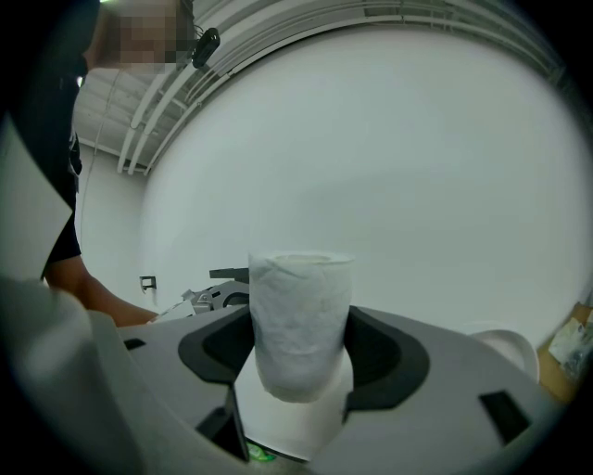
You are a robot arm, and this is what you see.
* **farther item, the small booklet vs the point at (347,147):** no small booklet visible
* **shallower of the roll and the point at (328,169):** the roll
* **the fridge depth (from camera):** not found
